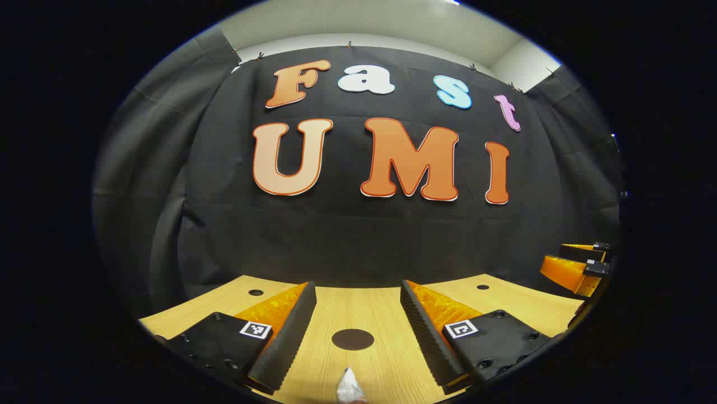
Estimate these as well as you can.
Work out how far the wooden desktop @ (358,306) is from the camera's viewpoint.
18.0 inches
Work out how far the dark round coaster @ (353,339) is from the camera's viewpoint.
11.3 inches
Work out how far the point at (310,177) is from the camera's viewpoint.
23.2 inches
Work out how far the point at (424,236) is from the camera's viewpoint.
24.8 inches
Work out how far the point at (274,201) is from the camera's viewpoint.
23.6 inches
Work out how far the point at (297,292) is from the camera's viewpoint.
4.6 inches
